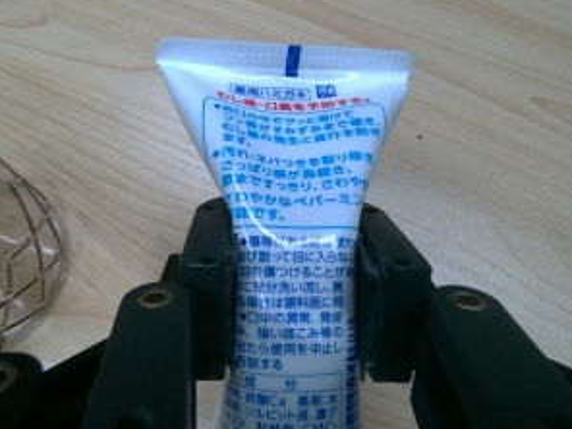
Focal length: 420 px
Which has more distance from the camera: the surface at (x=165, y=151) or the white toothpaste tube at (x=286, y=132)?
The surface at (x=165, y=151)
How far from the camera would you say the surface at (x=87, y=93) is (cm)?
About 18.3 cm
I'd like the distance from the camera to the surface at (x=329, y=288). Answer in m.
About 0.086 m
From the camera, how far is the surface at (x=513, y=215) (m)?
About 0.168 m
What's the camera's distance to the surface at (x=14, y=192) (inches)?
About 6.5 in
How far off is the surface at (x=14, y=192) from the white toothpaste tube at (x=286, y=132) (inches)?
About 5.4 in
